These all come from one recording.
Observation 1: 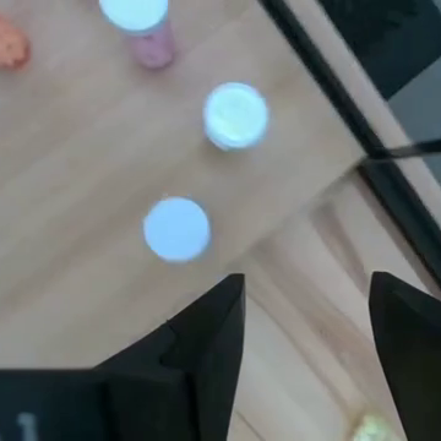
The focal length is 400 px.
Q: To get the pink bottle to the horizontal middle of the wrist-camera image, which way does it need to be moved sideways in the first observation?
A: right
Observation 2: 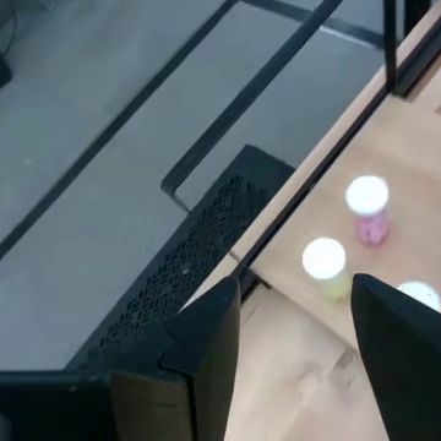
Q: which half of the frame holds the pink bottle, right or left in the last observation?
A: right
